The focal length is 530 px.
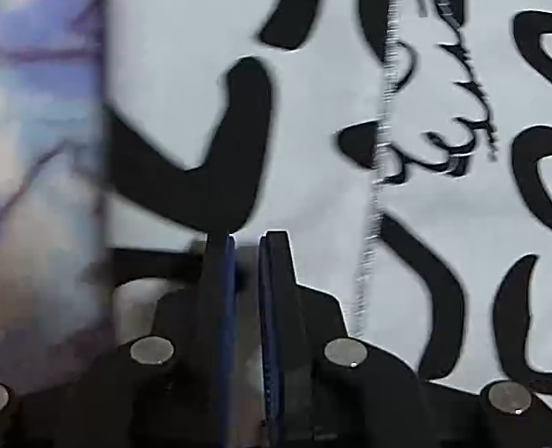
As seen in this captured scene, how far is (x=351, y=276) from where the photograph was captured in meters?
0.136

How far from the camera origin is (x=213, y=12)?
0.130m

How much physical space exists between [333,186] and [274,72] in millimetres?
33

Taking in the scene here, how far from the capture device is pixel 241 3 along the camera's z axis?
0.132 meters

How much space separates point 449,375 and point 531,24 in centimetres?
12.3

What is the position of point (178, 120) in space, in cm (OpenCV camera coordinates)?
(-2.4, -2.5, 12.7)

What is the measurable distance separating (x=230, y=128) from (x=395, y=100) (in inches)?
1.94

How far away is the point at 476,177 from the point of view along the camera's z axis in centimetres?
15.3

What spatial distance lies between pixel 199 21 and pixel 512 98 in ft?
0.344

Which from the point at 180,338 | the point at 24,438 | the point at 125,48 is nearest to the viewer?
the point at 24,438

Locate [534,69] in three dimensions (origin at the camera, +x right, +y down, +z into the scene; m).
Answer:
(0.092, -0.050, 0.165)

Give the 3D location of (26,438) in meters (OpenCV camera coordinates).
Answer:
(-0.034, 0.033, 0.066)

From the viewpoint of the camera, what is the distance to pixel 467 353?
0.148 m

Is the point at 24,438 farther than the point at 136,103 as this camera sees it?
No

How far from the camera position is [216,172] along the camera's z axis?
12.9 centimetres

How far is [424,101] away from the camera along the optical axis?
0.148 m

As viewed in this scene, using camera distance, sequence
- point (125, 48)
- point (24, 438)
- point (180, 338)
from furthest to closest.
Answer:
point (125, 48)
point (180, 338)
point (24, 438)

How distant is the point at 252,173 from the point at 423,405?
0.247 feet

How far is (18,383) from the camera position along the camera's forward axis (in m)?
0.128

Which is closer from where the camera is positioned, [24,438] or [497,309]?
[24,438]

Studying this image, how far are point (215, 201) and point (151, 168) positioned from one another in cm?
1.8

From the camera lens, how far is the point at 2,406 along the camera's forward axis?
68 millimetres

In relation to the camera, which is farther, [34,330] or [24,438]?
[34,330]
